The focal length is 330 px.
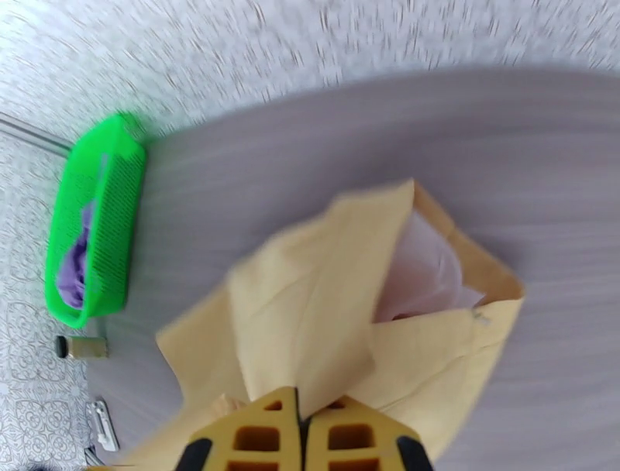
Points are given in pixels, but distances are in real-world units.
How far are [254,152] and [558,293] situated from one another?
0.39m

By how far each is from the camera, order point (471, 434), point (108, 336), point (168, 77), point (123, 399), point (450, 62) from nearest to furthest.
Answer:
point (471, 434), point (450, 62), point (168, 77), point (123, 399), point (108, 336)

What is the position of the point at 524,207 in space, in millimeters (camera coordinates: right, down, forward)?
(202, -29, 253)

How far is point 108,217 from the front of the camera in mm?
436

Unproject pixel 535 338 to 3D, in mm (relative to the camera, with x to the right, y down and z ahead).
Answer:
(203, 89, 225)

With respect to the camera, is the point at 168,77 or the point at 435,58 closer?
the point at 435,58

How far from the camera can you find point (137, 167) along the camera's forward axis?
1.630 ft

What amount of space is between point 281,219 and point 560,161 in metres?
0.32

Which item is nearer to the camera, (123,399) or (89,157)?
(123,399)

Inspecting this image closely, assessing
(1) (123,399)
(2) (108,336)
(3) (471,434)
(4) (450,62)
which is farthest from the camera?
(2) (108,336)

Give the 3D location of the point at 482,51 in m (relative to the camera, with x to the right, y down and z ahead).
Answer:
(0.201, -0.216, 0.285)

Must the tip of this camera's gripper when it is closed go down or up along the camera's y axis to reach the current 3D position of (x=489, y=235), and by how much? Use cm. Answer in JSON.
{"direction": "up", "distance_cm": 5.2}

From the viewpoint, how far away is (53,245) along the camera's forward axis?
1.692ft

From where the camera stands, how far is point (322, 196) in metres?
0.35

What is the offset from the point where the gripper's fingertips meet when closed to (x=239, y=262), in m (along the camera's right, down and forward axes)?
(-0.084, -0.022, 0.296)

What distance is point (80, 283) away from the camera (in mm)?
426

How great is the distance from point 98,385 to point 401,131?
2.270ft

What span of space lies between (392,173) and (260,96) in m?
0.23

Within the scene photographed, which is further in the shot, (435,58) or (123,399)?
(123,399)

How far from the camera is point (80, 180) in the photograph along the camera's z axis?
0.56 m

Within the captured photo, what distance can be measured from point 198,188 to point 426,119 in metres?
0.32

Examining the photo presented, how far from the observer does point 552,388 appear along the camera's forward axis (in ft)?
0.67

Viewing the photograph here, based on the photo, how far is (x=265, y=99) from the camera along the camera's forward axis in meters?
0.43

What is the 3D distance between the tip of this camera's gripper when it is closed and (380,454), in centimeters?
3.7

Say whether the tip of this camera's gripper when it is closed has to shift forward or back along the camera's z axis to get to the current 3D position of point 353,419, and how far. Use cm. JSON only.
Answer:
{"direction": "back", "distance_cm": 2.0}

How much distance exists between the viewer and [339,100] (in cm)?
36.9

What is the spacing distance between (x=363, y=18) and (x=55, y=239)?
67.4 cm
